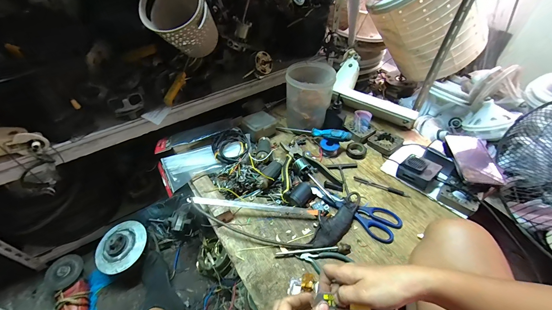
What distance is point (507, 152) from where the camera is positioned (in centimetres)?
73.4

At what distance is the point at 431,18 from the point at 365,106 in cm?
30.2

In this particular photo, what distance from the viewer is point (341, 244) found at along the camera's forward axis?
1.652 feet

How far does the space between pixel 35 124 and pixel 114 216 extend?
1.233 feet

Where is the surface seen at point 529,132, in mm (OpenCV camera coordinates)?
(698, -61, 672)

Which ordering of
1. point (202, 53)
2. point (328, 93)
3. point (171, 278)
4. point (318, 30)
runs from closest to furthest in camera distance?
point (202, 53)
point (328, 93)
point (171, 278)
point (318, 30)

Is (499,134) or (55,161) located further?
(499,134)

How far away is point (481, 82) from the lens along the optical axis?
0.800m

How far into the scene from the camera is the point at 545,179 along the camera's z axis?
2.321ft

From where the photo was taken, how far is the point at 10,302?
0.761 metres

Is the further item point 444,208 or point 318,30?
point 318,30

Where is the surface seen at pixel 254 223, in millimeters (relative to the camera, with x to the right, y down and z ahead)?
(-48, 157, 561)

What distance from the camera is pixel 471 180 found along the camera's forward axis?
1.730 ft

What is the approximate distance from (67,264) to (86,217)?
0.149 meters

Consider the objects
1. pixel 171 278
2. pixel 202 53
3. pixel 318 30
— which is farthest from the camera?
pixel 318 30

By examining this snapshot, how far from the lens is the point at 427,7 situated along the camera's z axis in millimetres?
684

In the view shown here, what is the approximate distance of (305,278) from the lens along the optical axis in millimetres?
428

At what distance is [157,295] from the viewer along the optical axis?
26.54 inches

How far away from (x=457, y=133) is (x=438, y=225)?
550 mm

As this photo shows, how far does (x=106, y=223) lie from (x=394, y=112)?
102.8 cm

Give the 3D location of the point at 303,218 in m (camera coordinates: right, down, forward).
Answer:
(0.064, 0.147, 0.563)

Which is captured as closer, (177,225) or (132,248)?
(132,248)

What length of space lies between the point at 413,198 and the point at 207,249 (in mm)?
588
